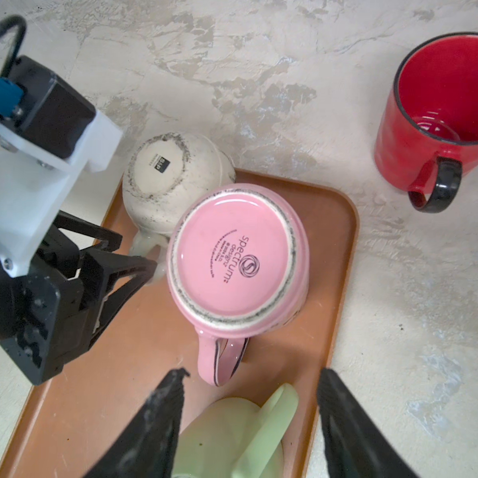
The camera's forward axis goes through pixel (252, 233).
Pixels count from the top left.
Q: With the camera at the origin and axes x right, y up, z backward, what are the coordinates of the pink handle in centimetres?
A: -2.1, -7.6, -17.5
